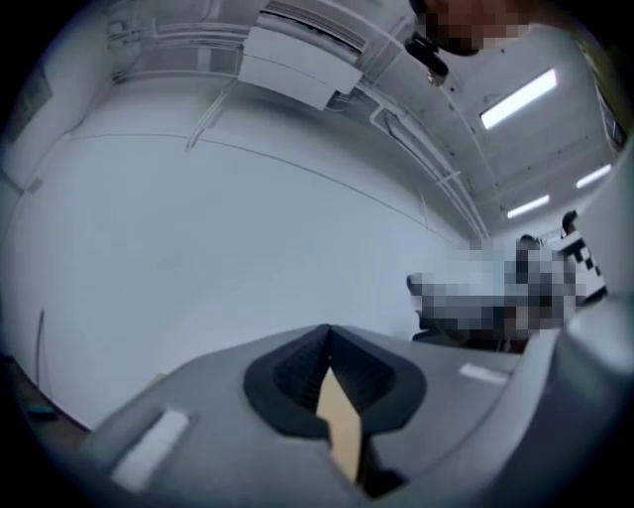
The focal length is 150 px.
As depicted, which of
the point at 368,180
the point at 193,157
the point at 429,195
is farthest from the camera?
the point at 429,195

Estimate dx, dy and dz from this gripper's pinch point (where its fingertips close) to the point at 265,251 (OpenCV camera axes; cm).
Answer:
(-28.0, -5.9, 60.5)

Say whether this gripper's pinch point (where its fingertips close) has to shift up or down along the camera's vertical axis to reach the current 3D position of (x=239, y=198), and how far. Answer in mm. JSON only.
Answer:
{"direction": "up", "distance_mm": 338}

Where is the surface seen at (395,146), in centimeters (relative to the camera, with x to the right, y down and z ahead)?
(105.8, -150.6, 172.9)

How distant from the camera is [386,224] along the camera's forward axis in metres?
1.238

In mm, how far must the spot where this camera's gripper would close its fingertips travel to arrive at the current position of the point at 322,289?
712

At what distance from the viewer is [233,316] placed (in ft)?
1.878

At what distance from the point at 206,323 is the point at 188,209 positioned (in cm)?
53.9

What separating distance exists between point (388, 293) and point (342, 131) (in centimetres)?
168.2

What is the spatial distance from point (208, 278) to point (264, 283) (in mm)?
252

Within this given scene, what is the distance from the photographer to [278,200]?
0.815m

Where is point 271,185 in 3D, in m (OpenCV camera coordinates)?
(-0.290, -0.400, 0.819)

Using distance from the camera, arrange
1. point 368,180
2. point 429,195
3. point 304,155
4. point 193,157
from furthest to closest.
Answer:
point 429,195 > point 368,180 > point 304,155 > point 193,157

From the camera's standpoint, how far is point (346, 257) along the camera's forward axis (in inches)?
36.89

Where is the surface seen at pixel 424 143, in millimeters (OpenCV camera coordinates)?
(1024, -1083, 1109)

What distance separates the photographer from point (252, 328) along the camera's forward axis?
0.595 m

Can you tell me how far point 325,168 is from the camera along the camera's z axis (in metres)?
1.067

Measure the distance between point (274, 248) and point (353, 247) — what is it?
1.678 ft

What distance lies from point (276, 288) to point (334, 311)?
345mm

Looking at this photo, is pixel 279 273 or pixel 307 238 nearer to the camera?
pixel 279 273

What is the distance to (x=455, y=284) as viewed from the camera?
1.738 meters

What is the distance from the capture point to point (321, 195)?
971 mm

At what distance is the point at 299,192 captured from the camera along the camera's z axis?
2.944ft

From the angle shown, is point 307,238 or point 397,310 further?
point 397,310

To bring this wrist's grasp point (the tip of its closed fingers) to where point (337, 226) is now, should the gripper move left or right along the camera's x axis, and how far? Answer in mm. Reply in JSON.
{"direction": "right", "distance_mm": 99}

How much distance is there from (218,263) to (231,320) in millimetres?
262

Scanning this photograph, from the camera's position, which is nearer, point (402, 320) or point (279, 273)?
point (279, 273)
